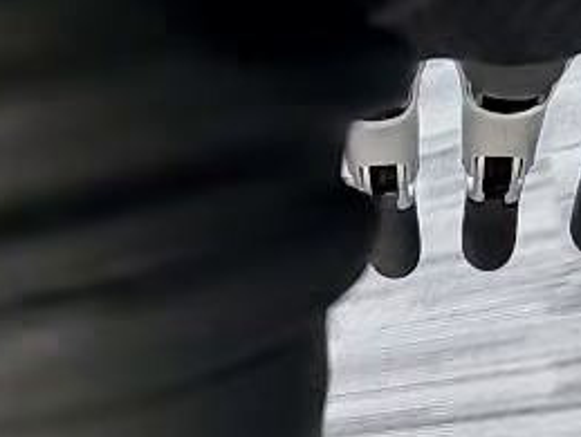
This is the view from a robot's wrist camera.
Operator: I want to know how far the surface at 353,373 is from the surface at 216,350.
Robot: About 22.5 in, straight-line.
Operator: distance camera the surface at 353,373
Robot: Its depth is about 24.1 in.
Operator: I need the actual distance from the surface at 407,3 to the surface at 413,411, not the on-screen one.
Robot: The distance is about 21.6 in.
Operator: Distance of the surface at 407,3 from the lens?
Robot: 2.6 in, roughly.
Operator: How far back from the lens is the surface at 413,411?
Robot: Roughly 22.5 in from the viewpoint.
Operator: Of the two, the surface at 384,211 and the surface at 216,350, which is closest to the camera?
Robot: Pretty sure it's the surface at 216,350.
